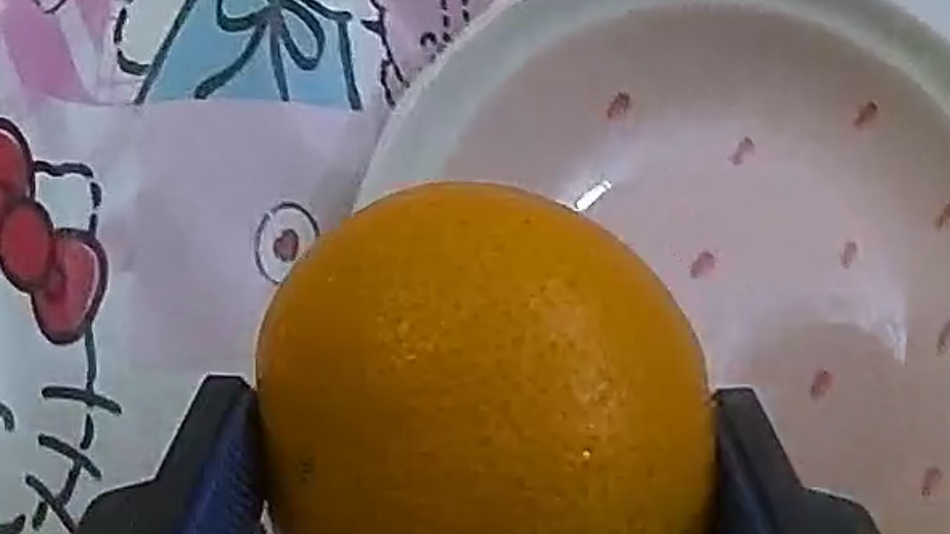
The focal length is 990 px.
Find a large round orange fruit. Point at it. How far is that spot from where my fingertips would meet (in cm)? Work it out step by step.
Where the fingertips would meet: at (473, 414), depth ≈ 13.1 cm
Large round orange fruit: at (483, 439), depth ≈ 9.3 cm
Ahead = object depth - fingertip depth = 9.3 - 13.1 = -3.8 cm
Right of the fingertips ≈ 0.1 cm
Down from the fingertips ≈ -0.7 cm
Distance = √(ahead² + right² + down²) = √((-3.8)² + 0.1² + (-0.7)²) = 3.9 cm
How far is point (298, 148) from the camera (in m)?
0.221
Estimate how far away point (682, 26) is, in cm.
24.7
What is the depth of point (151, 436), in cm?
19.4
